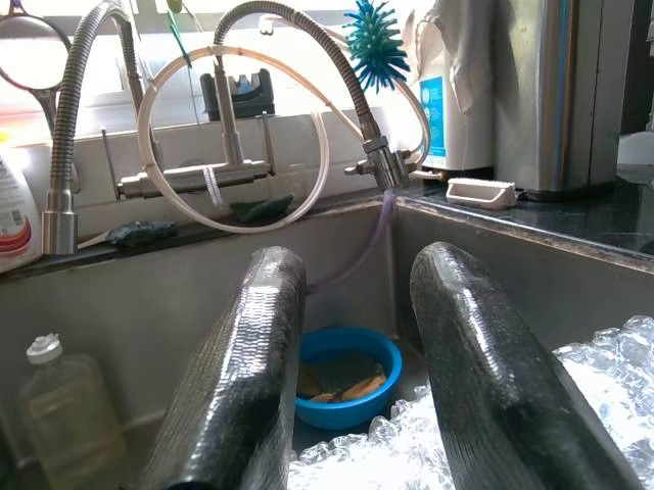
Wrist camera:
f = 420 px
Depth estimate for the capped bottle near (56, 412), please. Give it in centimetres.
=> 40.3
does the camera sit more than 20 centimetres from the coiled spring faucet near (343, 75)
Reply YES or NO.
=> YES
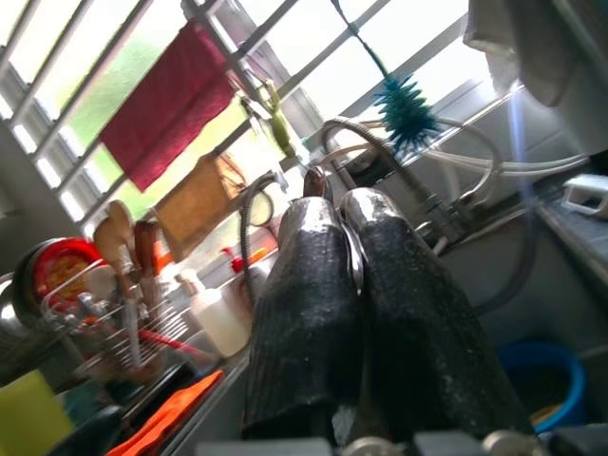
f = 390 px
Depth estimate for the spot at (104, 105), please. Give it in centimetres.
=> 85.1
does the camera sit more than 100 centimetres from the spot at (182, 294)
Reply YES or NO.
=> NO
